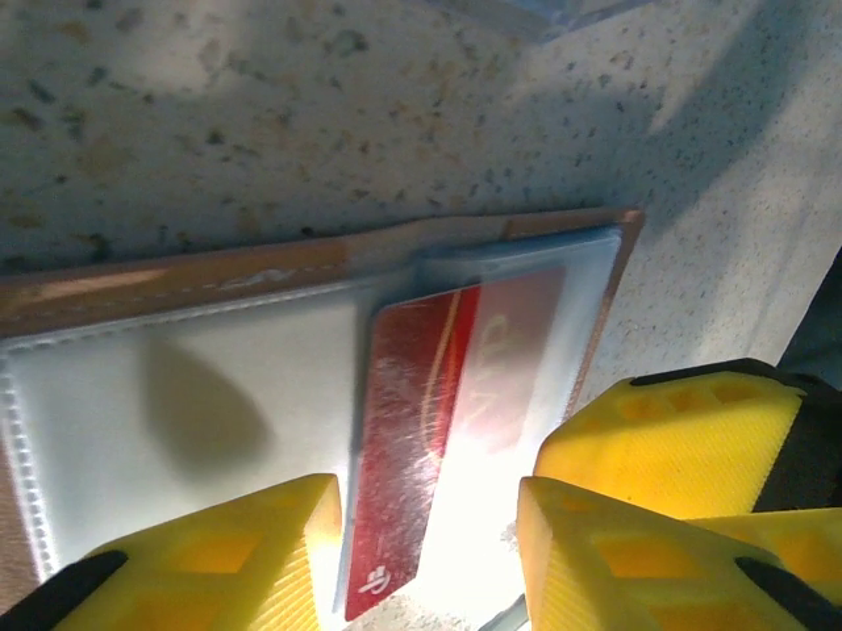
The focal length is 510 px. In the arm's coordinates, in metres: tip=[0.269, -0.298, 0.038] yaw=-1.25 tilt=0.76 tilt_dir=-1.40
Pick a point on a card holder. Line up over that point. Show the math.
Card holder: at (184, 395)
Going straight down, the gripper lands at: (375, 454)
Error right in the image ~ -0.029 m
Error up in the image ~ 0.030 m
Image right, in the arm's axes = (cos(yaw), sin(yaw)) = (cos(-1.25), sin(-1.25)) = (0.315, -0.949)
Image up, in the arm's axes = (-sin(yaw), cos(yaw)) = (0.949, 0.315)
Move = error right * image right + error up * image up = -0.029 * (0.315, -0.949) + 0.030 * (0.949, 0.315) = (0.019, 0.037) m
New position = tip + move = (0.269, -0.298) + (0.019, 0.037) = (0.288, -0.261) m
Length of the move = sqrt(0.019**2 + 0.037**2) = 0.042 m
Lined up already (within 0.02 m)? 0.042 >= 0.02, so no
